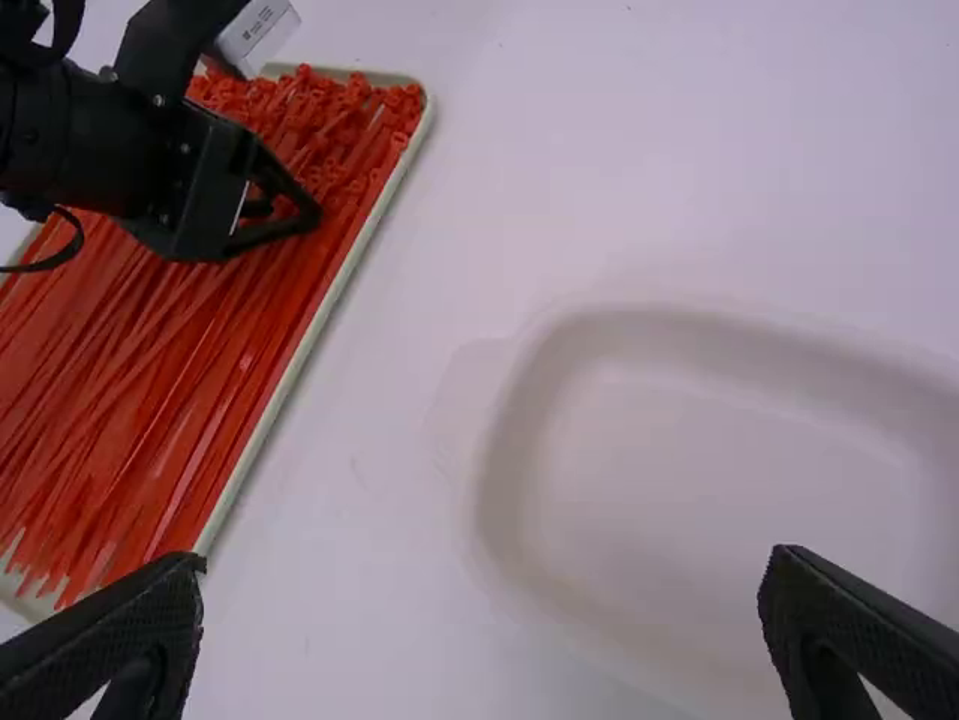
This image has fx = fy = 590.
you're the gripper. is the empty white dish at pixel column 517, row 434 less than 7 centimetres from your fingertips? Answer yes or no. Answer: No.
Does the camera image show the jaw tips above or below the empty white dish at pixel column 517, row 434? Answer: Below.
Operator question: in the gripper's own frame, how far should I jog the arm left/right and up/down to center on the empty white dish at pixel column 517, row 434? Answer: Right 1.4 centimetres and down 6.7 centimetres.
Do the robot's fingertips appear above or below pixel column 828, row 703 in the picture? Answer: Above.
